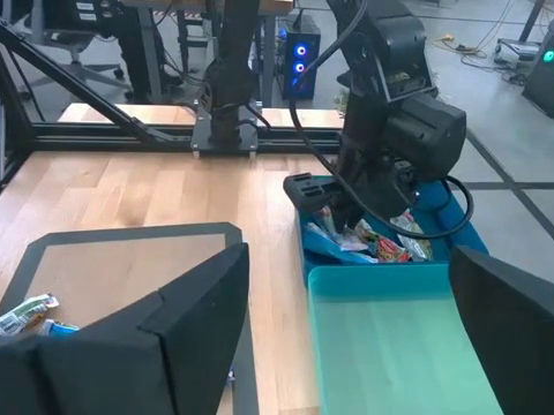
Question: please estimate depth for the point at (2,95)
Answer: roughly 656 millimeters

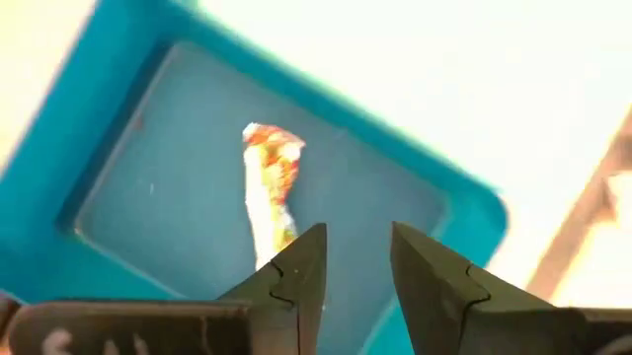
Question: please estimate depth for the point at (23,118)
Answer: roughly 238 millimeters

